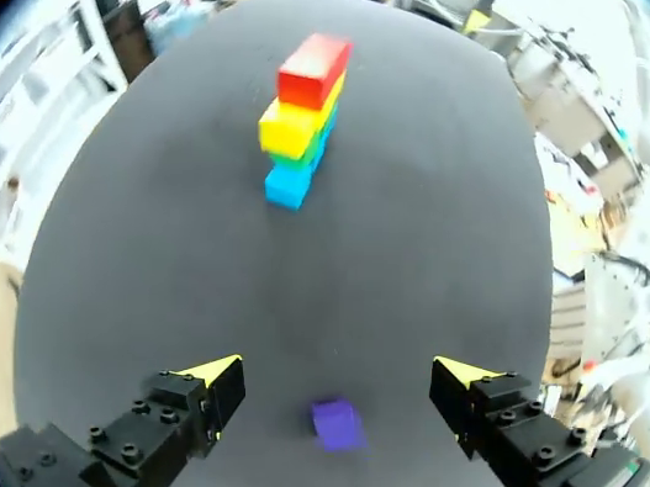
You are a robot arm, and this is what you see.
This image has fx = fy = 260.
As far as I can tell, the purple cube at (336, 424) is 14.8 centimetres from the camera.
The surface at (385, 265) sits 22.3 centimetres from the camera.
The surface at (500, 210) sits 26.6 centimetres from the camera.
Of the surface at (411, 434) and the surface at (200, 429), the shallower in depth is the surface at (200, 429).
The segment joining the surface at (411, 434) and the purple cube at (336, 424) has a length of 8.5 centimetres.
Measured from the camera, the surface at (373, 486) is 15.3 centimetres away.
The surface at (170, 183) has a depth from the camera of 22.3 centimetres.
The camera is separated from the surface at (139, 131) by 24.1 centimetres.
